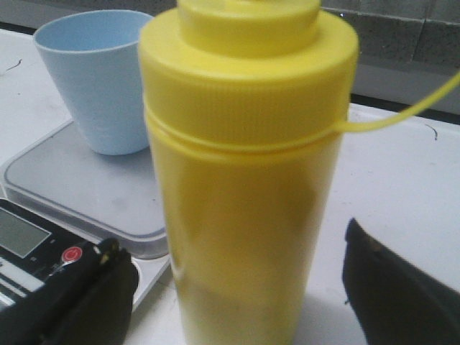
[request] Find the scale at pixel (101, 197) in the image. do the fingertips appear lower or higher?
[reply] lower
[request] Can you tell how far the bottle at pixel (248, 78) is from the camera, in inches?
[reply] 3
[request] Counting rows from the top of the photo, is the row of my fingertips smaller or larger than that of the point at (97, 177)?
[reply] larger
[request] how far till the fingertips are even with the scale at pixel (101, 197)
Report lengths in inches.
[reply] 4
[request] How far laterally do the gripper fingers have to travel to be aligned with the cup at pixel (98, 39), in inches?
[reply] 4 left
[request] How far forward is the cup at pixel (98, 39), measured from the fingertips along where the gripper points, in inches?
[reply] 7
